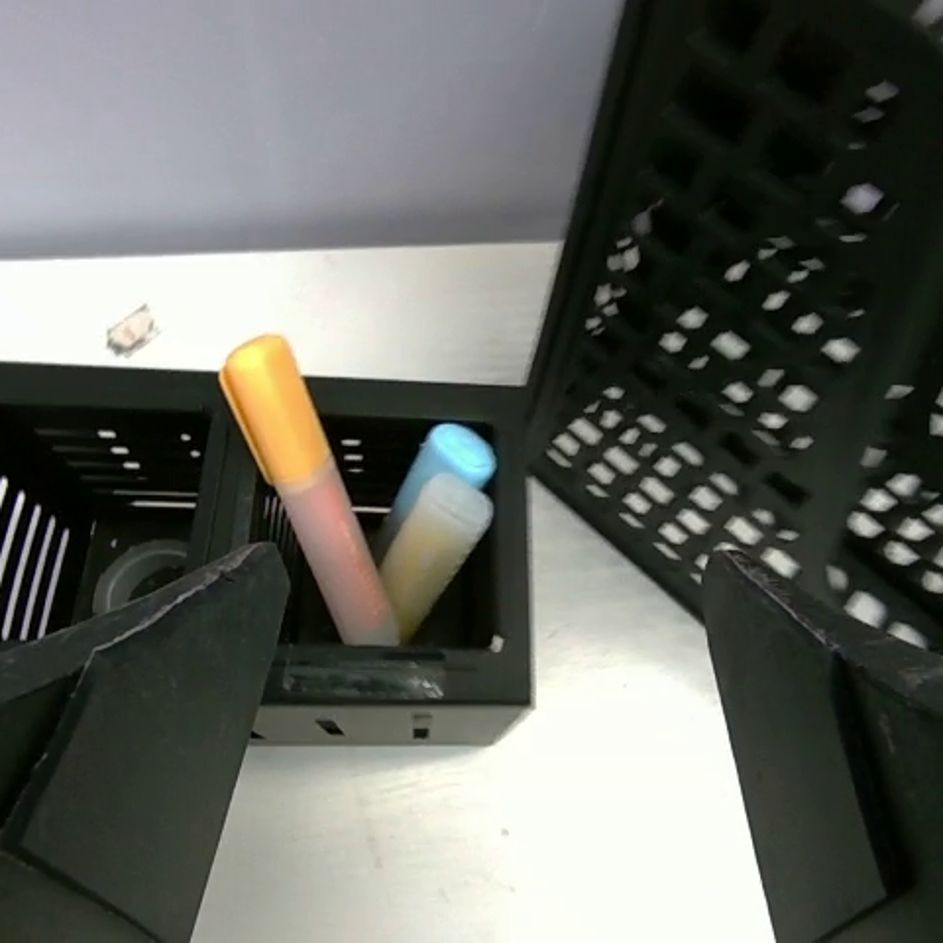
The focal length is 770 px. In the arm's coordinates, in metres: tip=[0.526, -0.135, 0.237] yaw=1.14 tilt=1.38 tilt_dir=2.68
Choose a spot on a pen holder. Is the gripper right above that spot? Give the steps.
Pen holder: at (67, 490)
Going straight down, the gripper lands at: (457, 674)
Gap right in the image ≈ -0.151 m
Gap up in the image ≈ 0.081 m
Image right, in the arm's axes = (cos(yaw), sin(yaw)) = (cos(1.14), sin(1.14)) = (0.418, 0.909)
Image up, in the arm's axes = (-sin(yaw), cos(yaw)) = (-0.909, 0.418)
Move = gap right * image right + gap up * image up = -0.151 * (0.418, 0.909) + 0.081 * (-0.909, 0.418) = (-0.137, -0.103) m
Goal = tip + move = (0.526, -0.135) + (-0.137, -0.103) = (0.389, -0.238) m
Distance to move = sqrt((-0.137)^2 + (-0.103)^2) = 0.171 m
Lined up (within 0.02 m)? 0.171 >= 0.02, so no
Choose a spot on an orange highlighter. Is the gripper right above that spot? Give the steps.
Orange highlighter: at (264, 384)
Going straight down, the gripper lands at: (457, 674)
Gap right in the image ≈ -0.059 m
Gap up in the image ≈ 0.070 m
Image right, in the arm's axes = (cos(yaw), sin(yaw)) = (cos(1.14), sin(1.14)) = (0.418, 0.909)
Image up, in the arm's axes = (-sin(yaw), cos(yaw)) = (-0.909, 0.418)
Move = gap right * image right + gap up * image up = -0.059 * (0.418, 0.909) + 0.070 * (-0.909, 0.418) = (-0.088, -0.024) m
Goal = tip + move = (0.526, -0.135) + (-0.088, -0.024) = (0.438, -0.159) m
Distance to move = sqrt((-0.088)^2 + (-0.024)^2) = 0.091 m
Lined up (within 0.02 m)? 0.091 >= 0.02, so no
